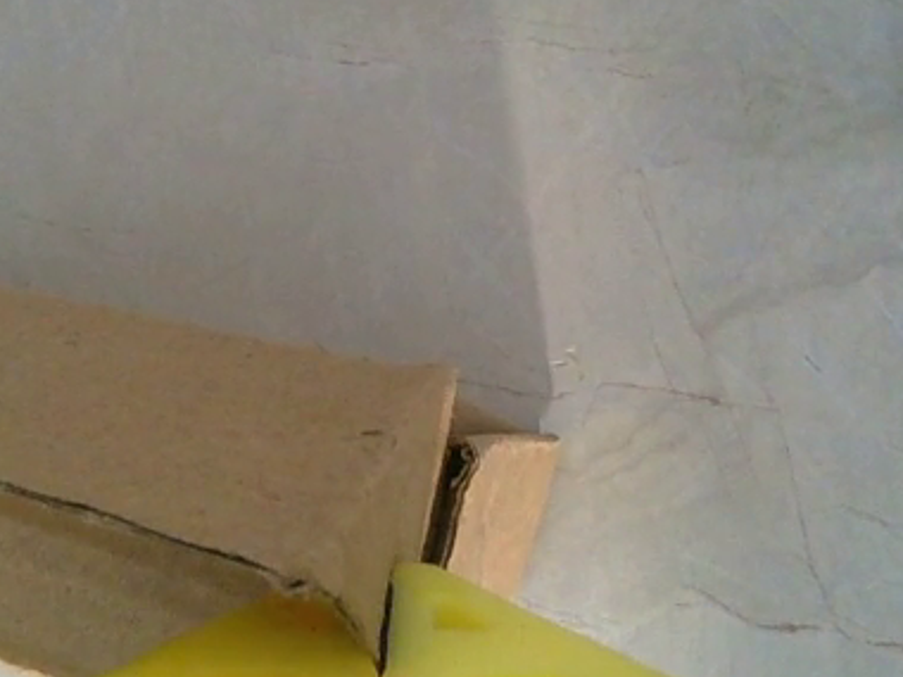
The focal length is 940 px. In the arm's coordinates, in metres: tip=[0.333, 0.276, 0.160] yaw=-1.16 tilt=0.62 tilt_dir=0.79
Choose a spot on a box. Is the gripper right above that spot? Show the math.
Box: at (46, 481)
Spot straight below the gripper: (516, 481)
Offset right in the picture ≈ -0.032 m
Offset up in the picture ≈ 0.014 m
Picture right, in the arm's axes = (cos(yaw), sin(yaw)) = (cos(-1.16), sin(-1.16)) = (0.399, -0.917)
Picture up, in the arm's axes = (-sin(yaw), cos(yaw)) = (0.917, 0.399)
Move = offset right * picture right + offset up * picture up = -0.032 * (0.399, -0.917) + 0.014 * (0.917, 0.399) = (0.000, 0.035) m
Target = tip + move = (0.333, 0.276) + (0.000, 0.035) = (0.333, 0.311) m
Distance to move = sqrt(0.000^2 + 0.035^2) = 0.035 m
Lined up (within 0.02 m)? 0.035 >= 0.02, so no
